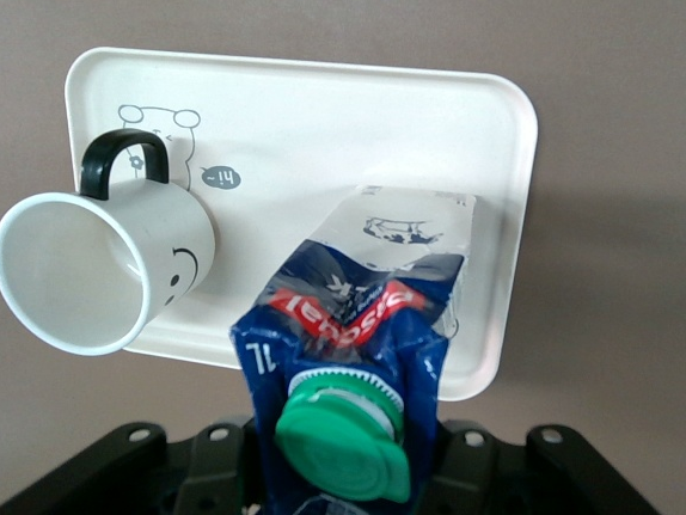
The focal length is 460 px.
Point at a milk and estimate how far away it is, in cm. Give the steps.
Location: (356, 323)
Endpoints: (238, 320), (440, 374)
Apparent size = √((440 - 238)² + (374 - 320)²) = 209 px
Actual size ≈ 5.2 cm
Depth = focal length · actual size / apparent size = 460 · 5.2 / 209 = 11.4 cm
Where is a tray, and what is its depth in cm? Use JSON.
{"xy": [356, 120], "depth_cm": 29.4}
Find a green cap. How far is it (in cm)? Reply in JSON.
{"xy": [344, 437], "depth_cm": 10.4}
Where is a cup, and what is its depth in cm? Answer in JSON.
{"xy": [110, 264], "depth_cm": 31.3}
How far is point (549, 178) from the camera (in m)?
0.289
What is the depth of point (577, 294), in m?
0.306
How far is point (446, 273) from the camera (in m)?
0.151
